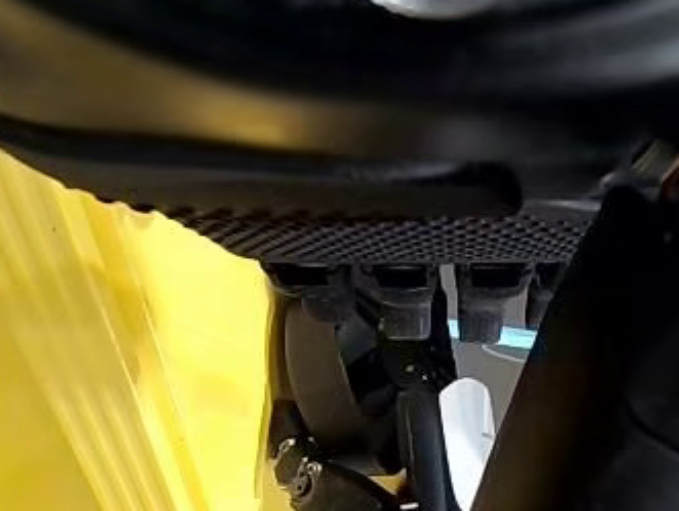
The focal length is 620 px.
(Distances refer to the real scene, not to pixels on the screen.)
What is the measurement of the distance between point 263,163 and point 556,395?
0.038m

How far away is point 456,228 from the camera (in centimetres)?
7.9

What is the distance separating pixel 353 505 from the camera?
344 mm

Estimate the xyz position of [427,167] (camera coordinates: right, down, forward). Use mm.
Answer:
(9, -8, 62)

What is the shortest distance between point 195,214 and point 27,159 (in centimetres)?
1.8

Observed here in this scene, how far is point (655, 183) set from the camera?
5.9cm

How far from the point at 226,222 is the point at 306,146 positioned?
29mm

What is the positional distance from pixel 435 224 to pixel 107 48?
0.038 metres

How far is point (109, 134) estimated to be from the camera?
0.070m

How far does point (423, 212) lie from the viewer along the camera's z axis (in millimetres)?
72

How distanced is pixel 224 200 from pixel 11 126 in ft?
0.067

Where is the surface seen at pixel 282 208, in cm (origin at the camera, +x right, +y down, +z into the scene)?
(-0.7, -0.5, 8.0)

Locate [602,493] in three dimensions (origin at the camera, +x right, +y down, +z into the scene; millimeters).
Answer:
(26, 24, 56)

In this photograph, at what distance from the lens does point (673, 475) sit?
52 mm

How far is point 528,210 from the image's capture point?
0.068 m

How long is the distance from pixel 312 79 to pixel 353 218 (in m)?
0.028

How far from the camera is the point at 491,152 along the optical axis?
59 mm

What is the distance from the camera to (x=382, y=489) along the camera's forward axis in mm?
347
